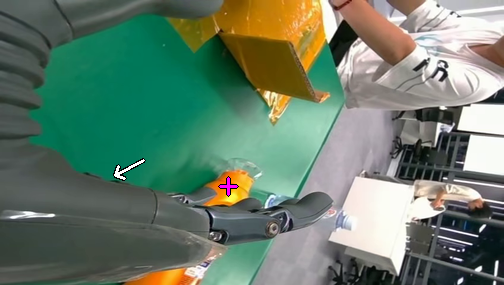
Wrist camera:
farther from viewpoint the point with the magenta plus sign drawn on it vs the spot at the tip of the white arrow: The point with the magenta plus sign drawn on it.
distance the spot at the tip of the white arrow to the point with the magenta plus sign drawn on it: 17 cm.
